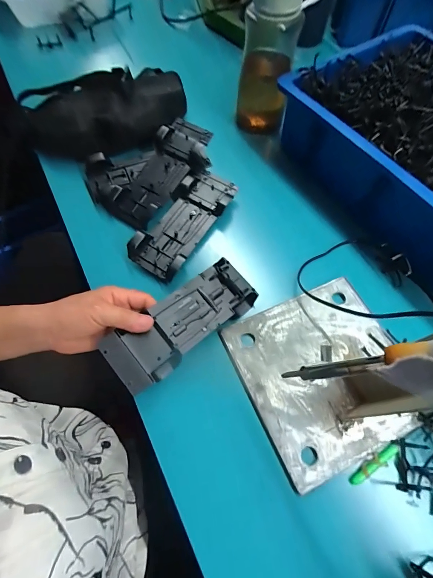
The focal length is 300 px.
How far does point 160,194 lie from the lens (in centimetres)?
47.2

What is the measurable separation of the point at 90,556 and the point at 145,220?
376 millimetres

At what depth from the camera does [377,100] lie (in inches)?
17.24

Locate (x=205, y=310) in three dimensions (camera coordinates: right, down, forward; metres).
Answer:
(-0.014, 0.026, 0.380)

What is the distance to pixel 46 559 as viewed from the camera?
188 millimetres

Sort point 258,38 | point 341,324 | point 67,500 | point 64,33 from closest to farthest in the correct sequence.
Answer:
point 67,500
point 341,324
point 258,38
point 64,33

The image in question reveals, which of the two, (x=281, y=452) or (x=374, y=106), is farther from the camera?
(x=374, y=106)

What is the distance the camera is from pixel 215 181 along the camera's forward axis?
485 millimetres

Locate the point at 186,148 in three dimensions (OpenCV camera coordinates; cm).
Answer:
(-4.9, -22.3, 48.5)

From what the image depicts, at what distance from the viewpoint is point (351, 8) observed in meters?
0.684

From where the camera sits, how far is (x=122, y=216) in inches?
18.41

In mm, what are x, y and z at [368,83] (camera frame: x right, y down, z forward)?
(226, -306, 454)

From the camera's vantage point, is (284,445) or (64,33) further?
(64,33)

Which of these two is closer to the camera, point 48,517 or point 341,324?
point 48,517

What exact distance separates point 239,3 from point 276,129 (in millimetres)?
331

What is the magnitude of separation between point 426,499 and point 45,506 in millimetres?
363

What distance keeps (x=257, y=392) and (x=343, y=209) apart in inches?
13.25

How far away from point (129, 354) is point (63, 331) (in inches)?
2.89

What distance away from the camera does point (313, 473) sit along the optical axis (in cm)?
32.4

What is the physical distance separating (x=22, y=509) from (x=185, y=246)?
0.325 meters

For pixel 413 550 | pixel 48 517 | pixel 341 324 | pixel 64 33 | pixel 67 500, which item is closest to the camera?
pixel 48 517

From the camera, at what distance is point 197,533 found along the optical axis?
327 mm

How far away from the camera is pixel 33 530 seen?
0.197m
